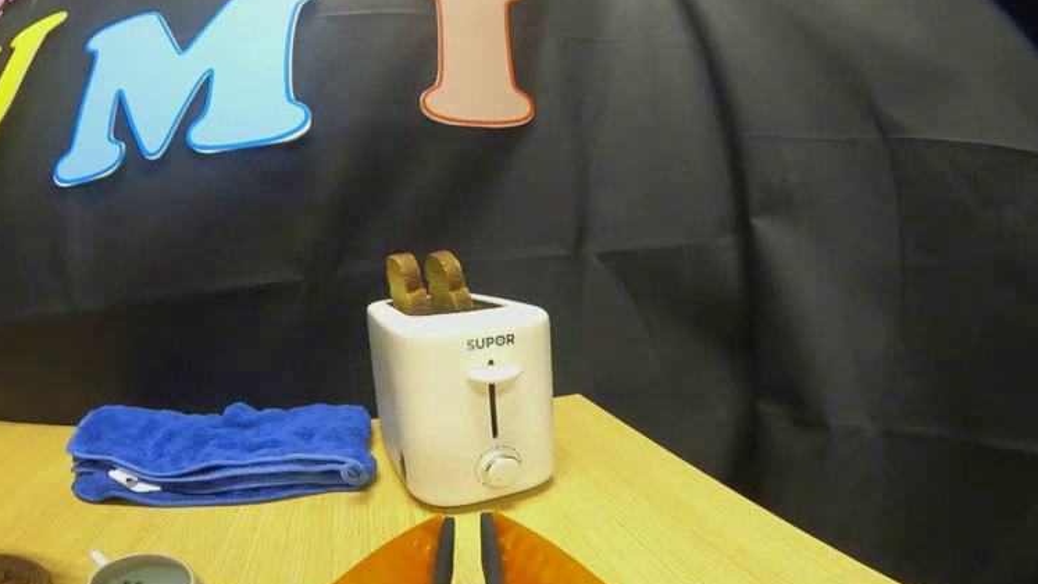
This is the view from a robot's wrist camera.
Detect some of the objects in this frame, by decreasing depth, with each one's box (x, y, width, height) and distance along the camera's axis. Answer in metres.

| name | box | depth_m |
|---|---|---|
| blue towel | [67, 403, 310, 103] | 0.360 |
| white toaster | [367, 293, 187, 213] | 0.307 |

